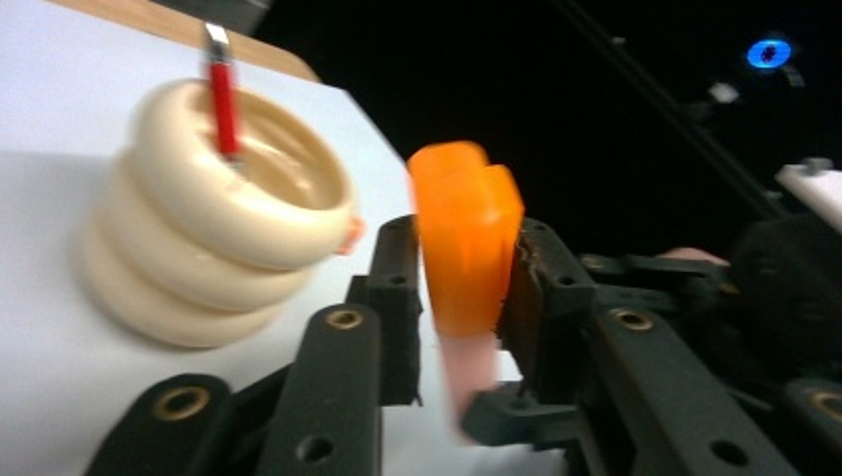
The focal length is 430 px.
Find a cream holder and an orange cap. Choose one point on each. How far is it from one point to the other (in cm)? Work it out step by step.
Cream holder: at (209, 238), depth ~ 16.7 cm
Orange cap: at (469, 203), depth ~ 8.8 cm
Difference in the image plane ~ 9.2 cm
Depth difference = 16.7 - 8.8 = 7.9 cm
Total distance = sqrt(difference in the image plane**2 + depth difference**2) = sqrt(9.2**2 + 7.9**2) = 12.1 cm
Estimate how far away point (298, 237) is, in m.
0.176
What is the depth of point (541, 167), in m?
1.147
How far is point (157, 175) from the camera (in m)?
0.160
